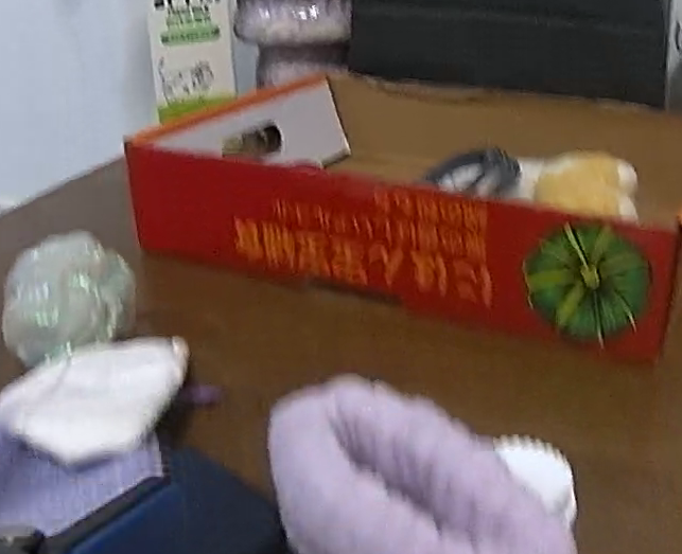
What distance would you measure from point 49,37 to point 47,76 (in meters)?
0.052

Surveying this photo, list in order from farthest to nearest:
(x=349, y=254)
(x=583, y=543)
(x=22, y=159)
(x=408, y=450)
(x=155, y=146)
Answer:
(x=22, y=159), (x=155, y=146), (x=349, y=254), (x=583, y=543), (x=408, y=450)

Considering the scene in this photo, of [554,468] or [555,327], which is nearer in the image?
[554,468]

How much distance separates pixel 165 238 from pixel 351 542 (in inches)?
12.59

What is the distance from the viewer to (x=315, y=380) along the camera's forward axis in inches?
13.64

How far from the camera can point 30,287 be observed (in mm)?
358

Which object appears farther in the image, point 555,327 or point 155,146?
point 155,146

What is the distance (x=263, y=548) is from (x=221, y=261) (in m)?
0.257

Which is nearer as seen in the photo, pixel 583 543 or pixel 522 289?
pixel 583 543

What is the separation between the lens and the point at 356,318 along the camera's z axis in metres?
0.397

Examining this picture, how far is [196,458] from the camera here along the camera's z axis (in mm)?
261

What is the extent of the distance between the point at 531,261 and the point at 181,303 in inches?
7.43

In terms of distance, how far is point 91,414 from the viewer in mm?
273

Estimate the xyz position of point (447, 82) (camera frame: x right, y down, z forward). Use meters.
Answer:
(0.082, -0.156, 0.613)

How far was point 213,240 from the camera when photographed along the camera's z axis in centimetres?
45.3

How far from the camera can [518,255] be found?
13.75 inches

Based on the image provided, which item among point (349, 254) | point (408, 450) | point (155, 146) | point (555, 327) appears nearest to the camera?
point (408, 450)

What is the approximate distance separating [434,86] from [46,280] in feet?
1.211

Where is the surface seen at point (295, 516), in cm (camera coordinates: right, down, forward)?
(-1.3, 6.4, 20.7)

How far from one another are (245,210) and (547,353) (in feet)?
0.589

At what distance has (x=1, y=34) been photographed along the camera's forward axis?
0.965 metres

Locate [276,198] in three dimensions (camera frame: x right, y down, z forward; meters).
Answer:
(-0.034, -0.041, 0.412)

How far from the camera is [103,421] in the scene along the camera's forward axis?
0.267 m
